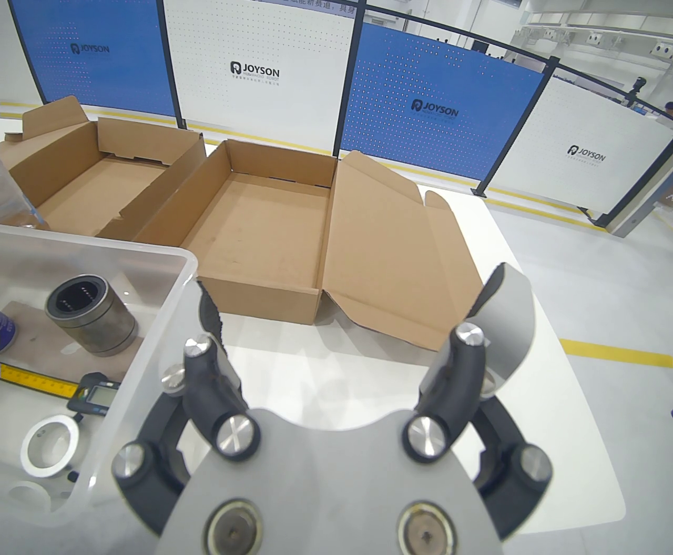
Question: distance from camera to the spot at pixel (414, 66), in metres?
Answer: 1.8 metres.

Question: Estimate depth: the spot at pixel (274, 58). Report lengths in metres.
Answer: 1.9 metres.

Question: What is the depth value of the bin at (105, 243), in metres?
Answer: 0.2 metres.

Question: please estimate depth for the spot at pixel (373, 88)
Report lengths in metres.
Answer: 2.0 metres.

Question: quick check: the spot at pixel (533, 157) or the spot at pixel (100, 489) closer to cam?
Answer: The spot at pixel (100, 489).

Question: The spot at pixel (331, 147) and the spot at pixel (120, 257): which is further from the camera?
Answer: The spot at pixel (331, 147).

